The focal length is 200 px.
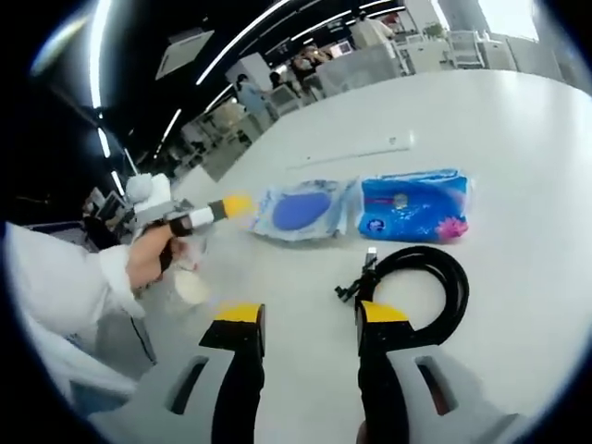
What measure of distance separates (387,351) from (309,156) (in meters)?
0.449

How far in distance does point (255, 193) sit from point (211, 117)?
5057mm

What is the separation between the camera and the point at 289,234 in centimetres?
28.8

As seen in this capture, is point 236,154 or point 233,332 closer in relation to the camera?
point 233,332

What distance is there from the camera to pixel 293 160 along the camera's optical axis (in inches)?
19.44

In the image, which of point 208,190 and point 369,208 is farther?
point 208,190

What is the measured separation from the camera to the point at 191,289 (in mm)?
301

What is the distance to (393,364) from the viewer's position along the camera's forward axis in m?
0.049

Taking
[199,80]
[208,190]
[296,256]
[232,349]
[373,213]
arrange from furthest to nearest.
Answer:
[199,80], [208,190], [296,256], [373,213], [232,349]

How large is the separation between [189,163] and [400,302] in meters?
5.644

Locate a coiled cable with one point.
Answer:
(421,282)

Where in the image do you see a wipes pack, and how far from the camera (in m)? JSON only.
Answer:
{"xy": [413, 205], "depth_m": 0.205}

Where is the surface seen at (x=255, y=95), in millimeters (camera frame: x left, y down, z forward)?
(942, -2214, 3016)

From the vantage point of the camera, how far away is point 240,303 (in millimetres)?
256

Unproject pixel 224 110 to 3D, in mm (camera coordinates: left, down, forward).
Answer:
(2091, -2672, 4107)

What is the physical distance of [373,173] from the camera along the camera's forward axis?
0.984ft

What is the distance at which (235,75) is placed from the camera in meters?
3.749

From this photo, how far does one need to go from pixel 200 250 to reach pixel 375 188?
0.395 m

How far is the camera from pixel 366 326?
0.077m
